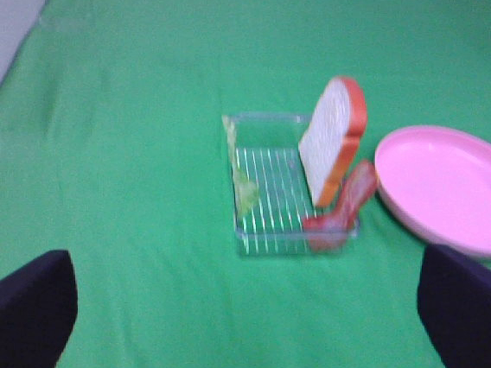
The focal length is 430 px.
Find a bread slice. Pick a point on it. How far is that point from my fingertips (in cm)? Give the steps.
Where the fingertips would meet: at (247, 276), depth ≈ 12.1 cm
Bread slice: at (328, 144), depth ≈ 49.4 cm
Ahead = object depth - fingertip depth = 49.4 - 12.1 = 37.3 cm
Right of the fingertips ≈ 9.5 cm
Down from the fingertips ≈ -5.5 cm
Total distance = sqrt(ahead^2 + right^2 + down^2) = sqrt(37.3^2 + 9.5^2 + (-5.5)^2) = 38.9 cm
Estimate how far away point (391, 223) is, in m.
0.524
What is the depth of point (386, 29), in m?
0.915
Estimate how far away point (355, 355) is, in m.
0.404
